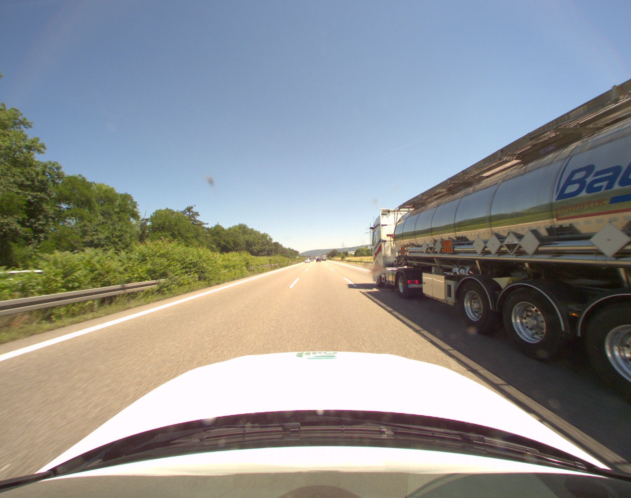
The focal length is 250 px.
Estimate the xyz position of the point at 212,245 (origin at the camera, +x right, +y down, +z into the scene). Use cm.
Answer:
(-3116, -102, 7656)

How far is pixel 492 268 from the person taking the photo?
16.7 feet

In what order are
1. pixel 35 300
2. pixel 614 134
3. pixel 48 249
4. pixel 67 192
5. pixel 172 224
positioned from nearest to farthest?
pixel 614 134 < pixel 35 300 < pixel 48 249 < pixel 67 192 < pixel 172 224

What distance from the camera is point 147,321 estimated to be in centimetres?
645

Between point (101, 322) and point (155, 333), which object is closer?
point (155, 333)

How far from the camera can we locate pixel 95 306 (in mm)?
7514

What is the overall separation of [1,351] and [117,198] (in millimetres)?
55938

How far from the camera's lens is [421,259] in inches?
372

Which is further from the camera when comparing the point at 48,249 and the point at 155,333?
the point at 48,249

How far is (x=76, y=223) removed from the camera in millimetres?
37191

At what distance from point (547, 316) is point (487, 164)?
3.24 meters

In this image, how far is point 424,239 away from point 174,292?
394 inches

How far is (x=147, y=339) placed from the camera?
484 cm

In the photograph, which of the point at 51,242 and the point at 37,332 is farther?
the point at 51,242

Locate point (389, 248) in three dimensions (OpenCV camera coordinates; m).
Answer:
(3.33, 0.00, 11.51)

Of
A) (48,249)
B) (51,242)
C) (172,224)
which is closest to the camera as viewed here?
(48,249)

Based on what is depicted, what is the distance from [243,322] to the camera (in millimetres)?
6056

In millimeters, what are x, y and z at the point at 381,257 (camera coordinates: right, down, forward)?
(3183, 438, 12297)

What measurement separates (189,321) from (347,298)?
5.47m

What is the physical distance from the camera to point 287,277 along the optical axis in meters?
20.7

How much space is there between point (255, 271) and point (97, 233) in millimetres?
27652

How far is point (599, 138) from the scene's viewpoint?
3.63m

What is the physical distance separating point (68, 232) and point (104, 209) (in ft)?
53.9
